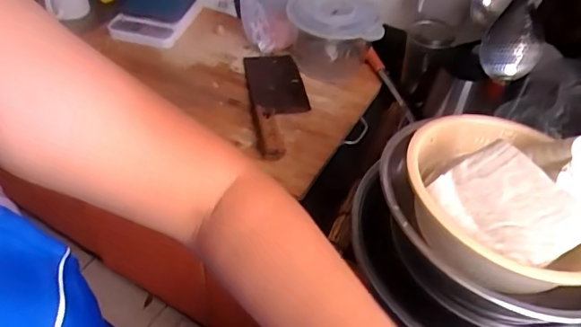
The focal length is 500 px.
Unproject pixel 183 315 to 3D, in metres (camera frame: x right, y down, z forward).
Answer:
(-0.317, 0.450, 1.483)

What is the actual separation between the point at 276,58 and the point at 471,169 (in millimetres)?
564

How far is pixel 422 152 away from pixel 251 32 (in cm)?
52.4

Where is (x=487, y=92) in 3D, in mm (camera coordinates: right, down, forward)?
(342, -124, 870)

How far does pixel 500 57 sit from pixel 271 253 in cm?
64.3

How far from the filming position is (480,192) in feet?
1.792

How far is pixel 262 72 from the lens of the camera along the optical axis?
101.3 centimetres

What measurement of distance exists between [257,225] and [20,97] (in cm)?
14.6

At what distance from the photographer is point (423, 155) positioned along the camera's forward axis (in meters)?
0.633

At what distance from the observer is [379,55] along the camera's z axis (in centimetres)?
106.3

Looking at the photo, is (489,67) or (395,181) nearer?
(395,181)

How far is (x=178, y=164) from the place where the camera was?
11.71 inches

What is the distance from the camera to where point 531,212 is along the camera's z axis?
527 millimetres

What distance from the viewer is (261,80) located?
0.996 metres

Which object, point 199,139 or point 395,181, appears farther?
point 395,181

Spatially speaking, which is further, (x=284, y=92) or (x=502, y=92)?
(x=284, y=92)

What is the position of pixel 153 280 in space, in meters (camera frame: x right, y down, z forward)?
(-0.323, 0.276, 1.183)

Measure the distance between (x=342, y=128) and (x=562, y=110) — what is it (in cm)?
34.3

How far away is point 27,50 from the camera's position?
0.761ft

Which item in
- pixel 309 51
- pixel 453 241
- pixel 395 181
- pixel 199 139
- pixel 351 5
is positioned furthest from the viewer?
pixel 309 51

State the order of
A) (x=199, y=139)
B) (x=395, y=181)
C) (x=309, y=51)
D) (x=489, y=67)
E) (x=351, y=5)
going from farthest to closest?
(x=309, y=51) → (x=351, y=5) → (x=489, y=67) → (x=395, y=181) → (x=199, y=139)

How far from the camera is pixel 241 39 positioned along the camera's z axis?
105.9 cm

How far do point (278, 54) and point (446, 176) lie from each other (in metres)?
0.564
